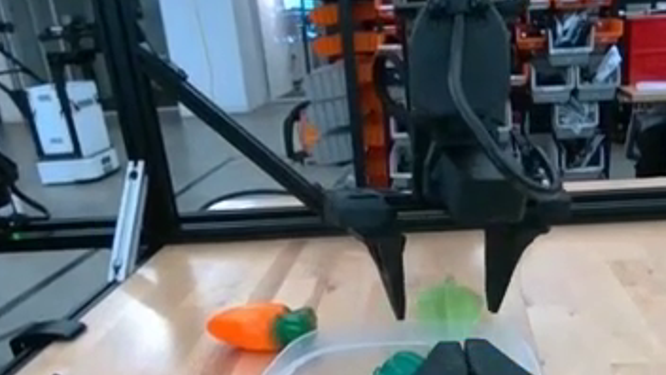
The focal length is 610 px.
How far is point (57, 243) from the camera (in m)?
0.821
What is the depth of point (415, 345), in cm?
43.0
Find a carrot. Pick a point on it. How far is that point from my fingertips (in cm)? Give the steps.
Where the fingertips would meet: pixel (458, 365), depth ≈ 10.9 cm
Carrot: pixel (256, 326), depth ≈ 50.2 cm
Forward = object depth − fingertip depth = 50.2 − 10.9 = 39.3 cm
Right of the fingertips ≈ -12.8 cm
Down from the fingertips ≈ 3.5 cm
Total distance = √(forward² + right² + down²) = √(39.3² + (-12.8)² + 3.5²) = 41.5 cm
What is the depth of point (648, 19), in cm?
255.8
